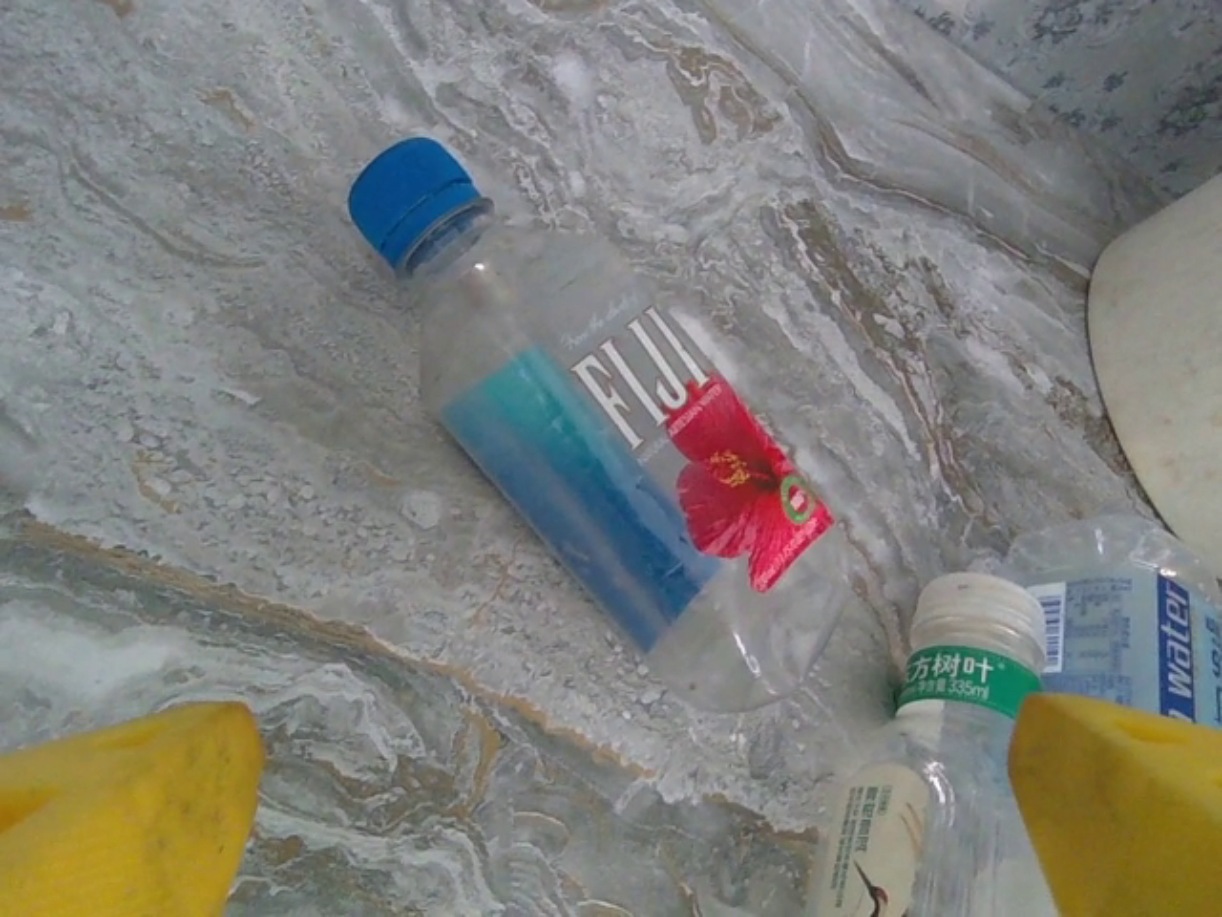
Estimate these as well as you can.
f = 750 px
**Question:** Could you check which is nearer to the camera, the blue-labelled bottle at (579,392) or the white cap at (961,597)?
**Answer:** blue-labelled bottle

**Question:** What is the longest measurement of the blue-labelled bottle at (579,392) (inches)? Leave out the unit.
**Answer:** 6.3

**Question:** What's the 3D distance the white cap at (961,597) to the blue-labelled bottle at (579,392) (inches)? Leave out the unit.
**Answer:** 5.9

